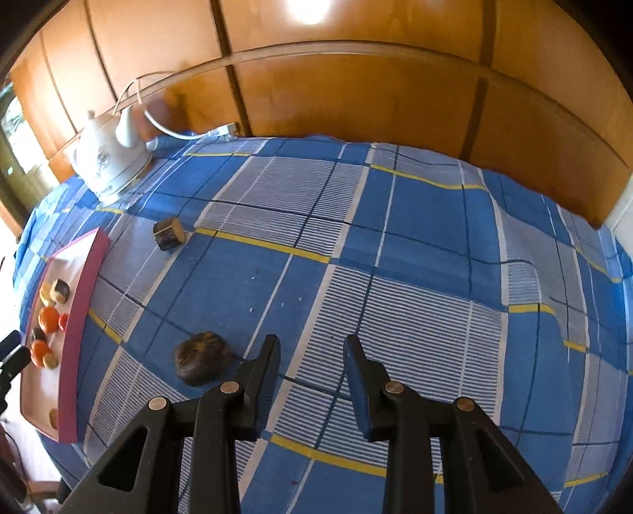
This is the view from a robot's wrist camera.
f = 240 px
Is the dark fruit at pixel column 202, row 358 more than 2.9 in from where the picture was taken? yes
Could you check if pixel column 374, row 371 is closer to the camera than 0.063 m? no
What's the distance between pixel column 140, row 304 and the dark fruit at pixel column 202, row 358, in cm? approx. 12.6 cm
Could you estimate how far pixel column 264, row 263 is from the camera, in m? approx. 0.227 m
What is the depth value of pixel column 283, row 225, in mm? approx. 250 mm
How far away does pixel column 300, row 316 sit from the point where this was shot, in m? approx. 0.196 m
